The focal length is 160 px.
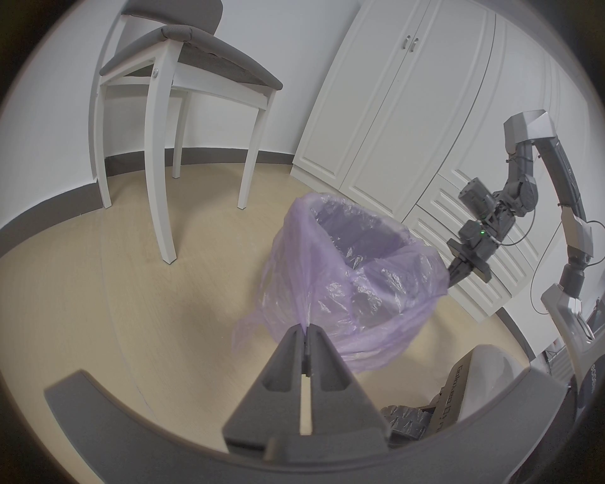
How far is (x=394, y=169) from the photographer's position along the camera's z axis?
704 millimetres

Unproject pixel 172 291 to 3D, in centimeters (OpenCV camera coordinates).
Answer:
(-26.7, 10.1, 27.7)

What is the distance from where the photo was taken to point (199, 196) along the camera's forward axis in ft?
1.806

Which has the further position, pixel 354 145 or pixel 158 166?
pixel 354 145

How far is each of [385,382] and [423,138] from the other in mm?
936

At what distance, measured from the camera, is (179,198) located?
499 millimetres

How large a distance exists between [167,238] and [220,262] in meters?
0.140

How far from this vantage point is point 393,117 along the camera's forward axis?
610 millimetres

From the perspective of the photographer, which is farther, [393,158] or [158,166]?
[393,158]

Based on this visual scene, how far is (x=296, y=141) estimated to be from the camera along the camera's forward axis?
119.5 cm

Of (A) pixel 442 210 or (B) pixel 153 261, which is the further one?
(A) pixel 442 210

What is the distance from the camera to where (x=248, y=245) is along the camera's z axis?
46.2 cm

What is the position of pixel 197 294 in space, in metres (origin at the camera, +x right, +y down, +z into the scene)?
(-0.218, 0.109, 0.298)

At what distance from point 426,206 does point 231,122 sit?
1111mm

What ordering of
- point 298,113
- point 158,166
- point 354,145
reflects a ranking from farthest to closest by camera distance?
point 298,113 > point 354,145 > point 158,166

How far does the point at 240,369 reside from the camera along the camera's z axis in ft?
0.751

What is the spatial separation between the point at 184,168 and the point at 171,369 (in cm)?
85.3

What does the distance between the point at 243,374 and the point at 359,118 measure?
1.086 metres

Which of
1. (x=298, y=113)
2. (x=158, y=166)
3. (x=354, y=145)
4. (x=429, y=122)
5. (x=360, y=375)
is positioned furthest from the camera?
(x=298, y=113)

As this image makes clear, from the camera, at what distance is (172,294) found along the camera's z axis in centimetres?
27.2

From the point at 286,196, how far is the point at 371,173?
458 millimetres

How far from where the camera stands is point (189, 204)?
0.500 m

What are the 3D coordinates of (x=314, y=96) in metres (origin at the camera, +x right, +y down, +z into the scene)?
(0.102, -1.113, 0.981)
